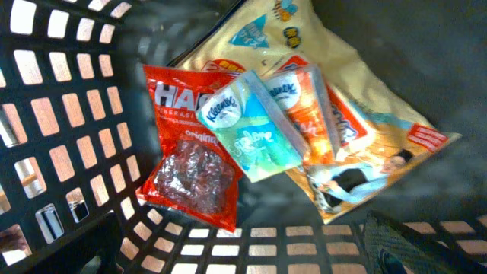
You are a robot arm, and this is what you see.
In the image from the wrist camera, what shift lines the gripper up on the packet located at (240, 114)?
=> Left: 0.2 cm and up: 1.0 cm.
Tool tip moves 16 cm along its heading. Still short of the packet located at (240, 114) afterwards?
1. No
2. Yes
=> 1.
